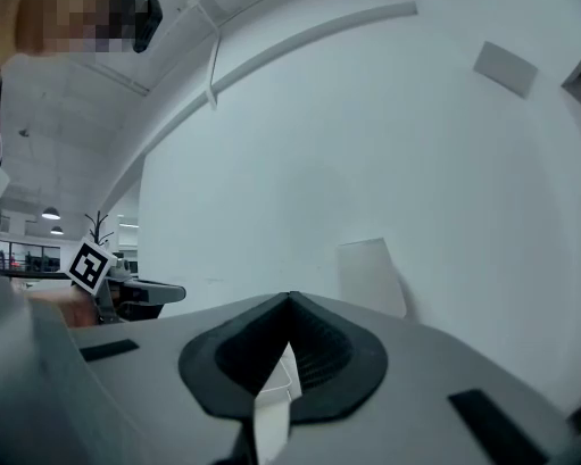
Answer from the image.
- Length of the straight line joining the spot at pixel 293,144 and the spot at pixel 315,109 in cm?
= 16.7
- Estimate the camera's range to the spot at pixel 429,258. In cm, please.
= 39.9
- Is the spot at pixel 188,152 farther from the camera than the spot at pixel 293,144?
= yes
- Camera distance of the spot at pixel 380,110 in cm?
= 44.8
